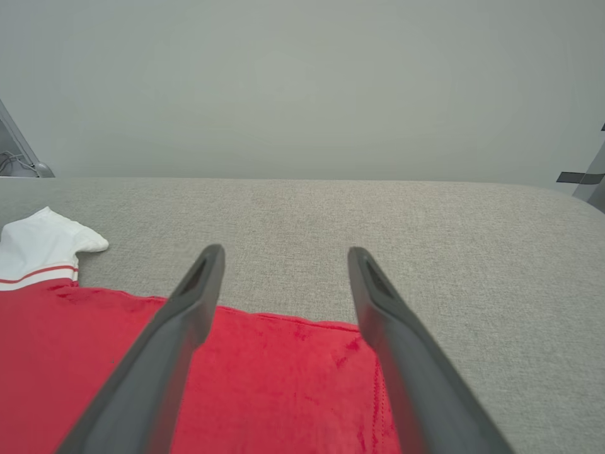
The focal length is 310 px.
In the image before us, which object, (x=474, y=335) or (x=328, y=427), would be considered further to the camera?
(x=474, y=335)

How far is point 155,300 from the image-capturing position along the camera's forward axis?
0.811ft

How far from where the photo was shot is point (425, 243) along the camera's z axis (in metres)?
0.31

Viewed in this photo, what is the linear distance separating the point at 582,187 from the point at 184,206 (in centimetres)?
64.5

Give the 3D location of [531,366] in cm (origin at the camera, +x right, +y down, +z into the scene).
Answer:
(15.5, 9.4, 21.8)

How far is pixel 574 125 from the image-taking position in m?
0.49

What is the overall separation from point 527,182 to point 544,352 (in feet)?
1.42

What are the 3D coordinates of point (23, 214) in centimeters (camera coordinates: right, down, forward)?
(-36.3, -1.7, 36.2)

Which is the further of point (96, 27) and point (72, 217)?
point (96, 27)

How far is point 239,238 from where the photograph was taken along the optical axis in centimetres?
31.5

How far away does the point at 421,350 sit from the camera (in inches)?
2.77

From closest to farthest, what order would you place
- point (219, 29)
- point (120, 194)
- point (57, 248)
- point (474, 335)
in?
point (474, 335)
point (57, 248)
point (120, 194)
point (219, 29)

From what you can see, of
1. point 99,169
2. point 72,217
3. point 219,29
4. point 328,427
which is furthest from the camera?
point 99,169

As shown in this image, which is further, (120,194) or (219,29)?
(219,29)

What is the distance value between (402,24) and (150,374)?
51.8 centimetres

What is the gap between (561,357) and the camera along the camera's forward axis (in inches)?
8.80

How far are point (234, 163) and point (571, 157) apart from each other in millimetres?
590

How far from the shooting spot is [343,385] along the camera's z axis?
202 millimetres

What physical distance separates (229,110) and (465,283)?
48.3cm

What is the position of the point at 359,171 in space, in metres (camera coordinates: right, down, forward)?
(0.108, -0.105, 0.604)

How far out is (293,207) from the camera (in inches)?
14.36

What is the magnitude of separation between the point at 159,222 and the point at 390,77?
0.40 m

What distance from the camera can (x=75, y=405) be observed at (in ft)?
0.62
